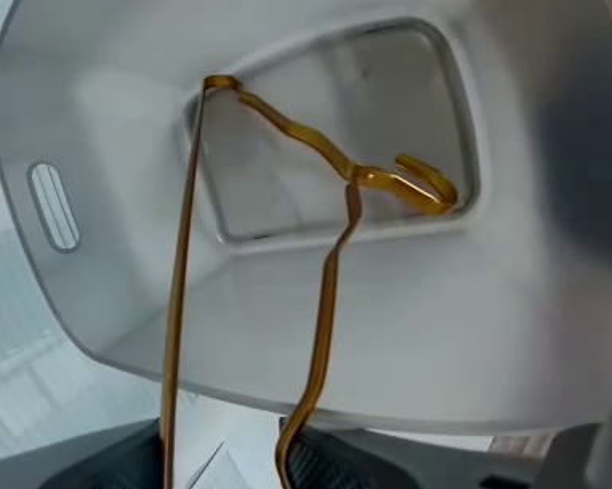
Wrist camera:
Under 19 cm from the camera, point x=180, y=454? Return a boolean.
False
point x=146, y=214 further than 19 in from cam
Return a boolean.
False
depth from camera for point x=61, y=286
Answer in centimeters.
12.4
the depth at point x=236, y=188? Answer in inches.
12.3
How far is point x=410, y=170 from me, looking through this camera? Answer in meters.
0.267
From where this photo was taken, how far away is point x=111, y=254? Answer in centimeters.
17.3
